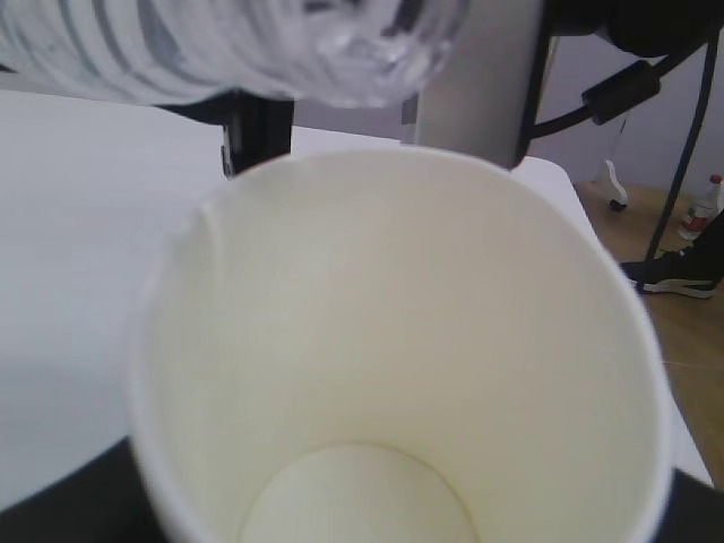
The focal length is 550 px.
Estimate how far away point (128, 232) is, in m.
0.38
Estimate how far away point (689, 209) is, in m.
2.21
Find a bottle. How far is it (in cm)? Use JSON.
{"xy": [705, 208], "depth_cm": 213.2}
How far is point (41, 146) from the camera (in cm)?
46.6
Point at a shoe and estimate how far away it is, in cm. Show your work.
Pixel: (677, 274)
Edges: (668, 292), (673, 252)
Size in pixels = √((673 − 668)² + (292 − 252)²) = 40 px
Physical size ≈ 13.3 cm
Depth = focal length × physical size / size in pixels = 550 × 13.3 / 40 = 182.9 cm
